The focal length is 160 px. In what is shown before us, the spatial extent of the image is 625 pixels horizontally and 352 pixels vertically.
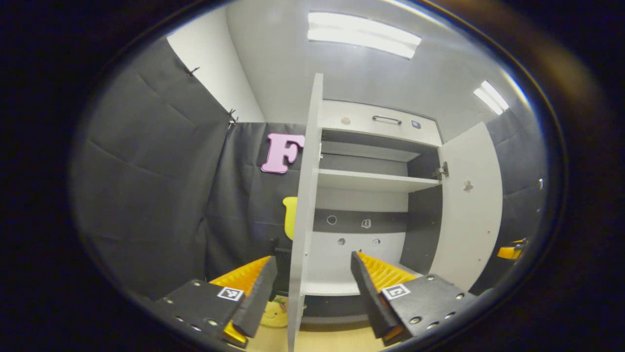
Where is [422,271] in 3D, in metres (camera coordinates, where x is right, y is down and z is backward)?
(0.472, 0.452, -0.425)

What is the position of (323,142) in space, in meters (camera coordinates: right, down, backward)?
(0.043, -0.158, -0.587)

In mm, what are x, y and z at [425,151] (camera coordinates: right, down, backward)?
(472, -127, -520)

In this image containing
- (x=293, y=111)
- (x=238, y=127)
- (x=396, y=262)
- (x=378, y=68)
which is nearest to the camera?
(x=396, y=262)

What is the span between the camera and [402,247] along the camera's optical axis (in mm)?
647

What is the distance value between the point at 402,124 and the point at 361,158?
28.3 cm

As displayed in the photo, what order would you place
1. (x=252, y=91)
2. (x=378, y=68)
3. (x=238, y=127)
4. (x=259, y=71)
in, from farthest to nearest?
(x=252, y=91), (x=259, y=71), (x=378, y=68), (x=238, y=127)

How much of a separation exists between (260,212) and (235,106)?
1505 millimetres

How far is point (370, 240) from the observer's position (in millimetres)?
653

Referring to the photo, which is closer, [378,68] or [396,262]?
[396,262]

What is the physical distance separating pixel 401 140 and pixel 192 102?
3.604ft

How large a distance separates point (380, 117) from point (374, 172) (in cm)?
31.7

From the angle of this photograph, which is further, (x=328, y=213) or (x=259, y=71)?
(x=259, y=71)

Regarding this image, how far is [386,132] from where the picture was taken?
478mm

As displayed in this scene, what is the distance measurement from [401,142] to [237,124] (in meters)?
1.08

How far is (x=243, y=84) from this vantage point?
5.074ft

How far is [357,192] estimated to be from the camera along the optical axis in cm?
69.7

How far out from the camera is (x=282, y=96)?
1951 mm

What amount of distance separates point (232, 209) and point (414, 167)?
3.406 ft

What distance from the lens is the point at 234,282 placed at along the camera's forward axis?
0.07 meters

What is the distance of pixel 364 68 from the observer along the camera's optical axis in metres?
1.29

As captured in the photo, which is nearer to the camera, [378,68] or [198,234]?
[198,234]

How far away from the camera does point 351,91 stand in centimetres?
172.2
